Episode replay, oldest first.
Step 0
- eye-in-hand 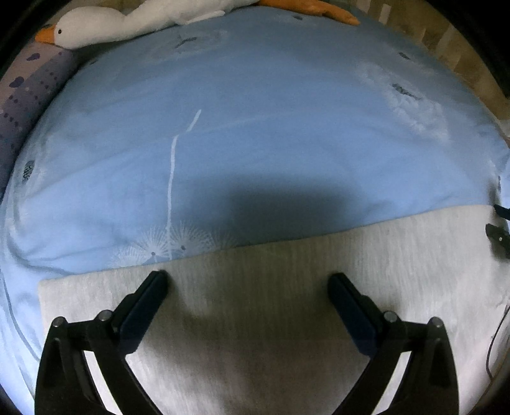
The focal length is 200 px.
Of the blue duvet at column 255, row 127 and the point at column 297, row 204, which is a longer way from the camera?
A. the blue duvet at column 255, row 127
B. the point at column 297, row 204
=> A. the blue duvet at column 255, row 127
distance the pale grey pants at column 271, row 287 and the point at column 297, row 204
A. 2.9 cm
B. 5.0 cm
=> B. 5.0 cm
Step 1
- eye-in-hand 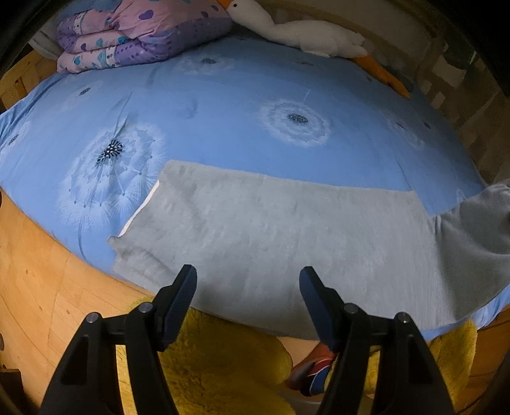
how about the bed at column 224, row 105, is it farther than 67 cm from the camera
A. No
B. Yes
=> A. No
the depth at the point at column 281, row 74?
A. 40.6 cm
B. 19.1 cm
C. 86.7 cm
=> A. 40.6 cm
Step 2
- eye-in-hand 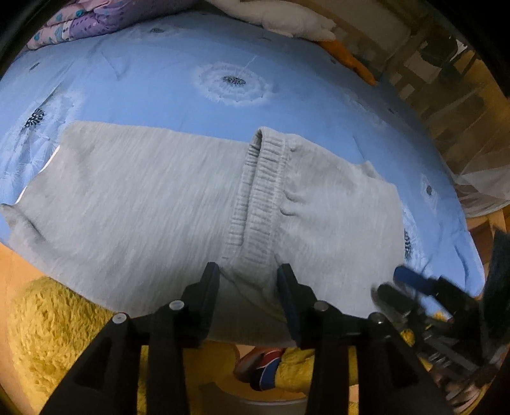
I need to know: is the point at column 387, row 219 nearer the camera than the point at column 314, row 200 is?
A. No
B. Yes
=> A. No
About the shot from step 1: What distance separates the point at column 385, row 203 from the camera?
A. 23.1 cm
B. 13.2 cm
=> A. 23.1 cm
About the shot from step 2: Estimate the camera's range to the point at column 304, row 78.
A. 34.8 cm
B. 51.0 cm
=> A. 34.8 cm
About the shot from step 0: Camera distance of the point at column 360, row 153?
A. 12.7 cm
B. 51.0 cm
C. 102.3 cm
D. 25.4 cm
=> A. 12.7 cm
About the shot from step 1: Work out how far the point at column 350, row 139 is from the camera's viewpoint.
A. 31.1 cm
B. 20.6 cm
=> A. 31.1 cm
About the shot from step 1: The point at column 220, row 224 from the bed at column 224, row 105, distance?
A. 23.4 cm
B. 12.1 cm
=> A. 23.4 cm
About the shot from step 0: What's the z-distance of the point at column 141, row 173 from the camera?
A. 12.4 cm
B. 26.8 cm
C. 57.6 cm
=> A. 12.4 cm
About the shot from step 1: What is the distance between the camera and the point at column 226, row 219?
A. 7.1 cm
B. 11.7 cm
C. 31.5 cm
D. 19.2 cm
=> D. 19.2 cm
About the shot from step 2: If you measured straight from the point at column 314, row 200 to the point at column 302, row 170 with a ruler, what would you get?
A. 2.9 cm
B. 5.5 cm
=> A. 2.9 cm
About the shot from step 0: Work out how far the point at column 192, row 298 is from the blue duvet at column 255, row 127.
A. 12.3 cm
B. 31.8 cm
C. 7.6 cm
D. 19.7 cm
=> A. 12.3 cm
